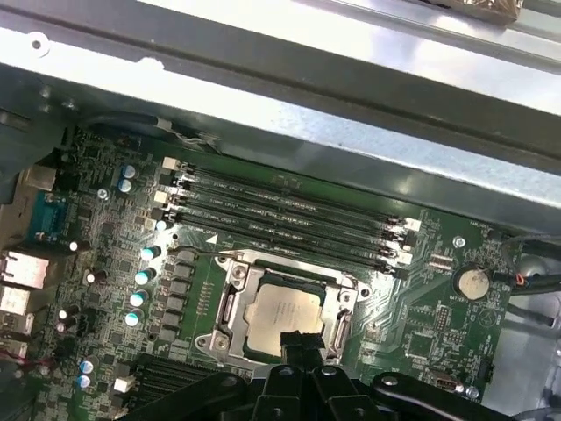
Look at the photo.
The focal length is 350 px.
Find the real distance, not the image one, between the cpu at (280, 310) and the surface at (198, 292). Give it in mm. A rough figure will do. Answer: 55 mm.
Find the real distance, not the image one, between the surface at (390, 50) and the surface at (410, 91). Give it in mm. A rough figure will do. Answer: 205 mm.
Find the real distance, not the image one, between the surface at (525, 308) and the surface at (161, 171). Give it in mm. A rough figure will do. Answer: 270 mm.
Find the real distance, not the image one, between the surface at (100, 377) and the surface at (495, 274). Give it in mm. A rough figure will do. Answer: 270 mm.
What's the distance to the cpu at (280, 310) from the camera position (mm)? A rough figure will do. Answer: 218 mm.
